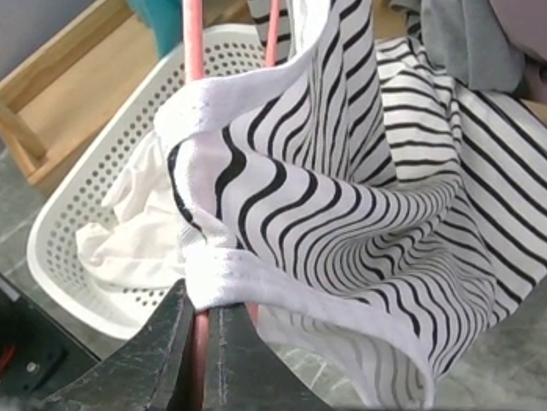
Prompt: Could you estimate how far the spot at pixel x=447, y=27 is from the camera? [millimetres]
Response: About 538 millimetres.

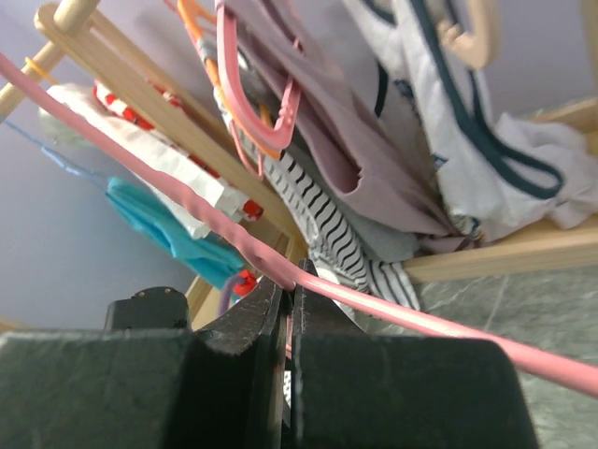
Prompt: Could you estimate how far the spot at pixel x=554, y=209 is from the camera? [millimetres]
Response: About 486 millimetres.

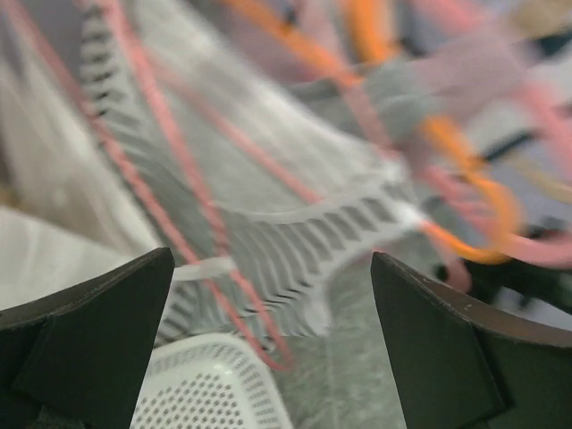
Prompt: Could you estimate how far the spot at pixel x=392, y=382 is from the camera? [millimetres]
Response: About 584 millimetres.

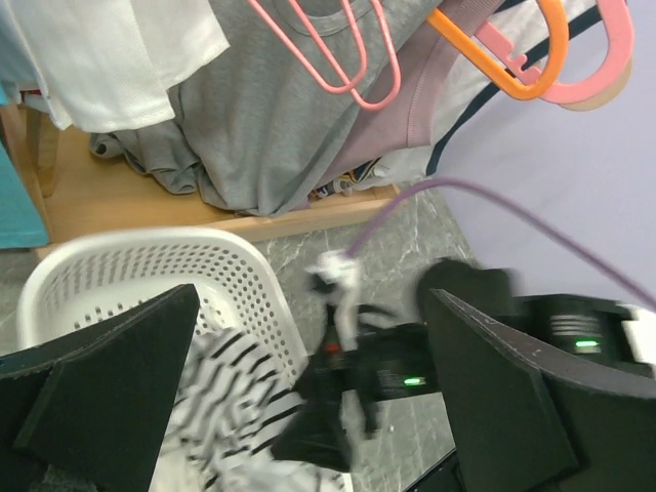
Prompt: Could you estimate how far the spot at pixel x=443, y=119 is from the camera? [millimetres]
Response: About 491 millimetres.

